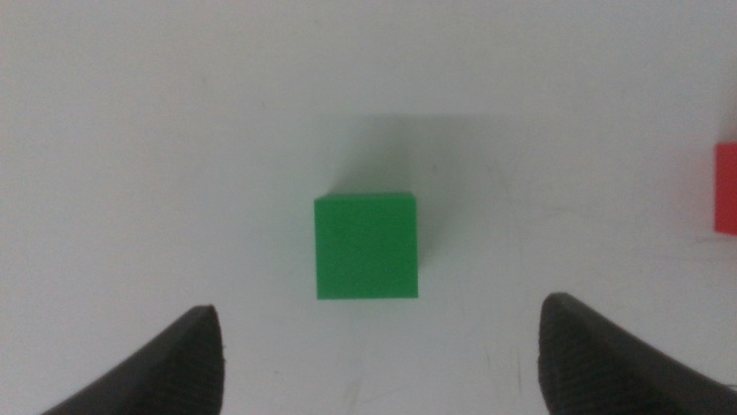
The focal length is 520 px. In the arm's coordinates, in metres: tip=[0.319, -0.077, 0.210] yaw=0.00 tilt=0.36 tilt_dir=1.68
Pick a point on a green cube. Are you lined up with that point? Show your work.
Green cube: at (367, 244)
Where the gripper would land: (393, 262)
Offset right in the picture ≈ -0.012 m
Offset up in the picture ≈ 0.009 m
Picture right, in the arm's axes = (cos(yaw), sin(yaw)) = (cos(0.00), sin(0.00)) = (1.000, 0.000)
Picture up, in the arm's axes = (-sin(yaw), cos(yaw)) = (0.000, 1.000)
Move = offset right × picture right + offset up × picture up = -0.012 × (1.000, 0.000) + 0.009 × (0.000, 1.000) = (-0.012, 0.009) m
Goal = tip + move = (0.319, -0.077) + (-0.012, 0.009) = (0.307, -0.068) m
Length of the move = √((-0.012)² + 0.009²) = 0.015 m
Lined up (within 0.02 m)? 0.015 < 0.02, so yes
